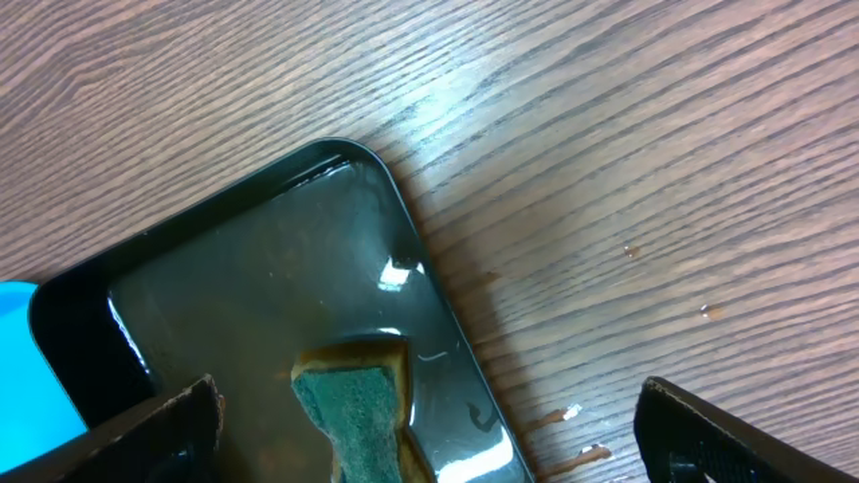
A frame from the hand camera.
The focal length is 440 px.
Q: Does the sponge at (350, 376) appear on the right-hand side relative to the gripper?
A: nope
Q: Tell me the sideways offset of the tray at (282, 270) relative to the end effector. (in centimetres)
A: Approximately 7.3 cm left.
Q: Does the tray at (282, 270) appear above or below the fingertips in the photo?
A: In the photo, the tray at (282, 270) is above the fingertips.
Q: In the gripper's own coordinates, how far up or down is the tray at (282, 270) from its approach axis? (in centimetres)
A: For the arm to point straight at the tray at (282, 270), its up/down shift in the tool frame is 3.5 cm down.
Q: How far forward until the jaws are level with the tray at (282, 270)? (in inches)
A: 4.8 in more.
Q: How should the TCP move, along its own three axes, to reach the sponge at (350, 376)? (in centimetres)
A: You'd move 3.4 cm left, 6.6 cm down and 8.1 cm forward.
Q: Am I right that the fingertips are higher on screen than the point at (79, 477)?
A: Yep.
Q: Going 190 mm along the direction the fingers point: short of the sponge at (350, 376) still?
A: nope
